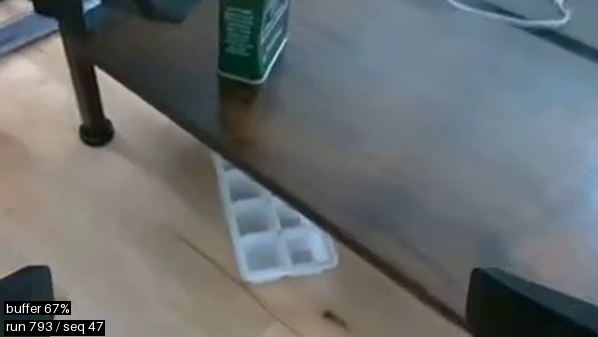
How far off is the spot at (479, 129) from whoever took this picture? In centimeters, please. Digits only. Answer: 36.9
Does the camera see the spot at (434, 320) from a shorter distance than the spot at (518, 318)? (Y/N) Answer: N
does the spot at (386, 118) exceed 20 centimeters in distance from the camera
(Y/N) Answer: Y
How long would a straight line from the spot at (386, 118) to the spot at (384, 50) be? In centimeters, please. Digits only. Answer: 6.5
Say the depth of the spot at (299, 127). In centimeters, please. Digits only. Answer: 35.7
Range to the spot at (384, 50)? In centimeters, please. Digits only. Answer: 41.0
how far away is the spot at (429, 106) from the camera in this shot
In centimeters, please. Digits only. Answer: 37.8
